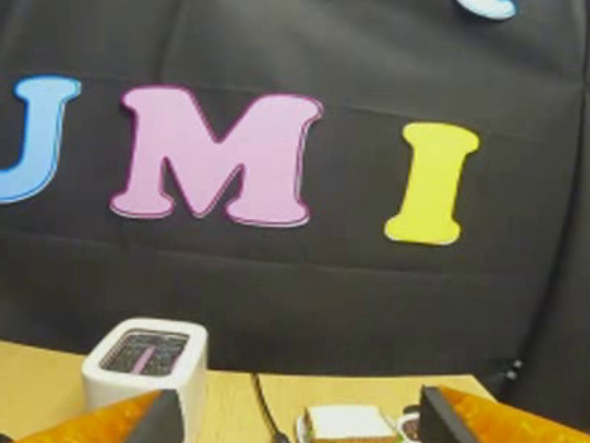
What's the camera depth reading for point (437, 152) (m)?
Approx. 0.84 m.
What's the camera depth reading for point (56, 15) (m)?
Approx. 0.76 m.
What's the camera depth reading for point (487, 337) (m)?
Approx. 0.90 m.
What's the camera depth reading for point (29, 59) (m)?
Approx. 0.76 m.
What's the camera depth reading for point (41, 194) (m)?
Approx. 0.79 m.
